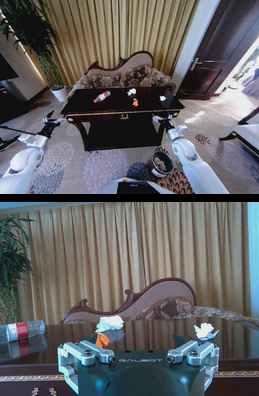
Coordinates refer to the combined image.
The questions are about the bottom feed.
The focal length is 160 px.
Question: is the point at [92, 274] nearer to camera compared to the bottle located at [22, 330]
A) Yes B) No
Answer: B)

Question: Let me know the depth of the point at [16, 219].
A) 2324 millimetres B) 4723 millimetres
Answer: A)

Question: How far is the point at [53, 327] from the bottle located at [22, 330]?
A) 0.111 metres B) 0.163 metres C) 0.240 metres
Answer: B)

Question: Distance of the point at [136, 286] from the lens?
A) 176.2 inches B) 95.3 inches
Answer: B)

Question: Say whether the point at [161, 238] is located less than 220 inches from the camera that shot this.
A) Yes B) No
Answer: A)

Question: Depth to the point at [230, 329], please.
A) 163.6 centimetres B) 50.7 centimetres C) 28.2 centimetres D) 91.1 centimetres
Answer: B)

